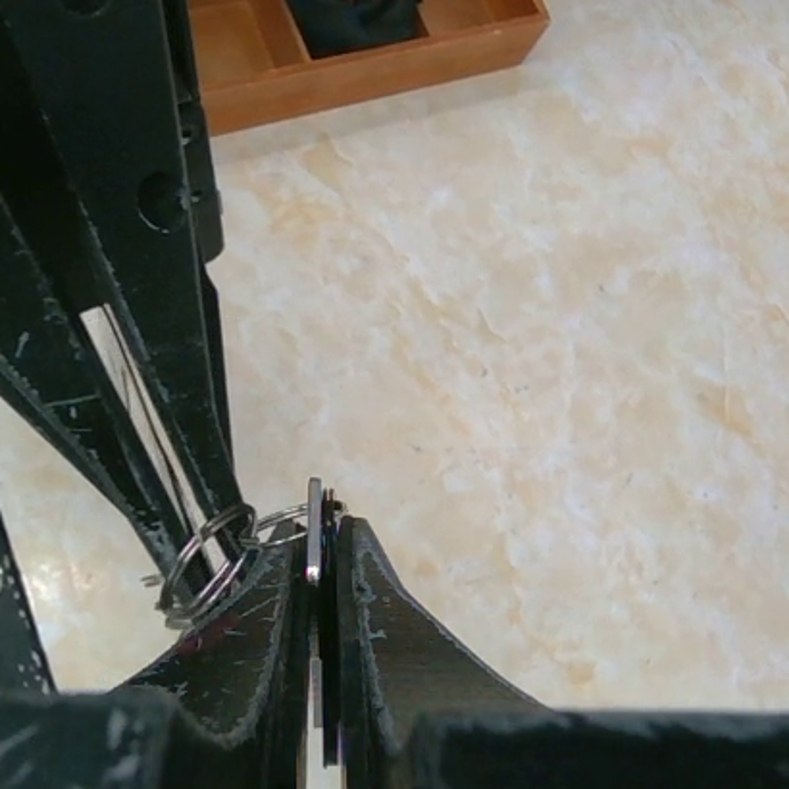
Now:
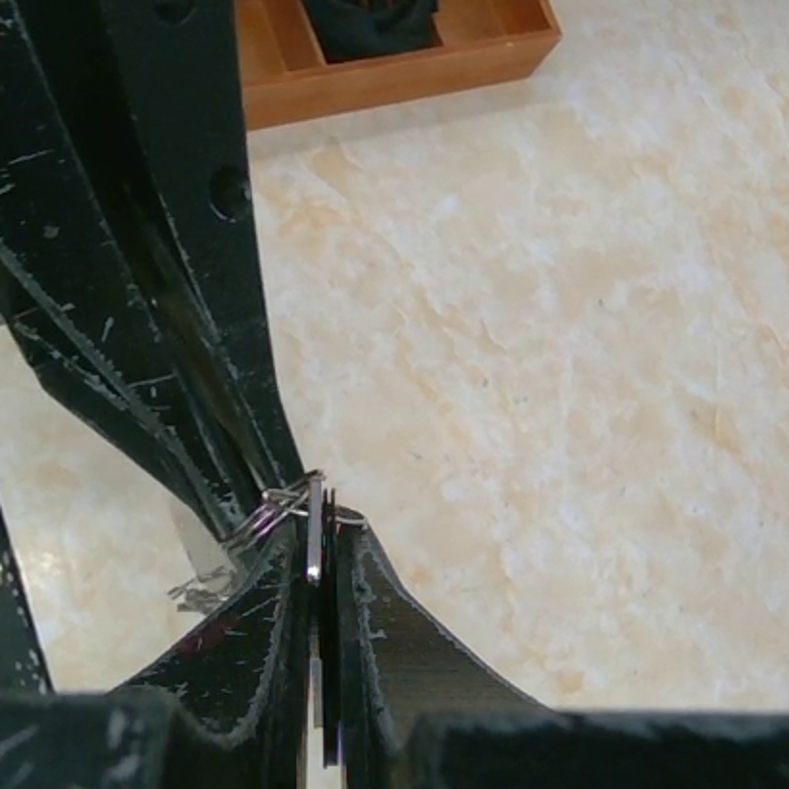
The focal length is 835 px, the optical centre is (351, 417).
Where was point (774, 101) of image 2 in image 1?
[776, 77]
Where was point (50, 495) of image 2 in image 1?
[49, 498]
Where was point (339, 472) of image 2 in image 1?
[339, 467]
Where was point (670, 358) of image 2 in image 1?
[675, 342]
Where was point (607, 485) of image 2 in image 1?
[613, 472]
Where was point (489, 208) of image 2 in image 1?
[484, 197]
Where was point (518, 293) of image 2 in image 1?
[516, 281]
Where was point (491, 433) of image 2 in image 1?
[492, 423]
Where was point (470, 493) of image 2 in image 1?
[472, 484]
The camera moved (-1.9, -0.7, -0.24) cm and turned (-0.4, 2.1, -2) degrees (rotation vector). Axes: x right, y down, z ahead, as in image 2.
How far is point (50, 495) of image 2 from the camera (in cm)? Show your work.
In image 1: (49, 498)
Lens distortion: small
With the camera's turn undone = (49, 498) rotated by (0.4, -2.1, 2) degrees = (12, 482)
Disparity in x = 12 − 50 = -38 px
Pixels from centre = 12 − 351 = -339 px
Depth = (focal length × move right − pixels from centre × move ahead) ÷ disparity = (835 × (-1.9) − (-339) × (-0.24)) ÷ (-38) = (-1586.5 − 81.36) ÷ (-38) = -1667.86 ÷ (-38) = 43.9 cm
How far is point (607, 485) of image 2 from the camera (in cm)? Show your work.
In image 1: (613, 472)
Lens distortion: small
With the camera's turn undone = (613, 472) rotated by (0.4, -2.1, 2) degrees = (578, 474)
Disparity in x = 578 − 607 = -29 px
Pixels from centre = 578 − 351 = 227 px
Depth = (focal length × move right − pixels from centre × move ahead) ÷ disparity = (835 × (-1.9) − 227 × (-0.24)) ÷ (-29) = (-1586.5 − (-54.48)) ÷ (-29) = -1532.02 ÷ (-29) = 52.8 cm
